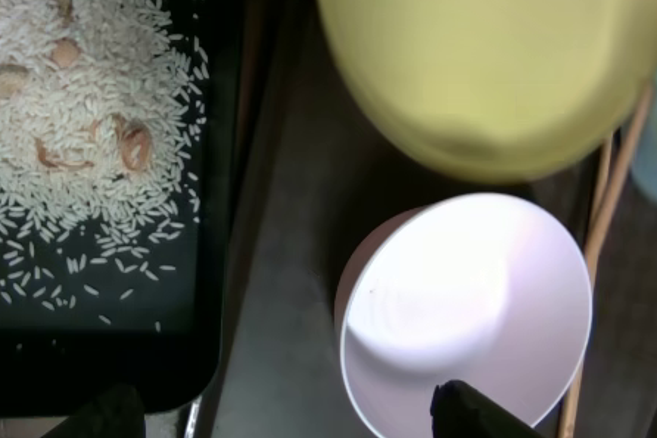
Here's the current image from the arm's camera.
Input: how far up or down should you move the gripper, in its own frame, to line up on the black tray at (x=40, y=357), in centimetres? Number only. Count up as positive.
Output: -6.7
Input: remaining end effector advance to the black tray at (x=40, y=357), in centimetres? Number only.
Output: 9.4
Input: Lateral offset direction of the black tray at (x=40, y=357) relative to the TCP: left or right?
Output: left
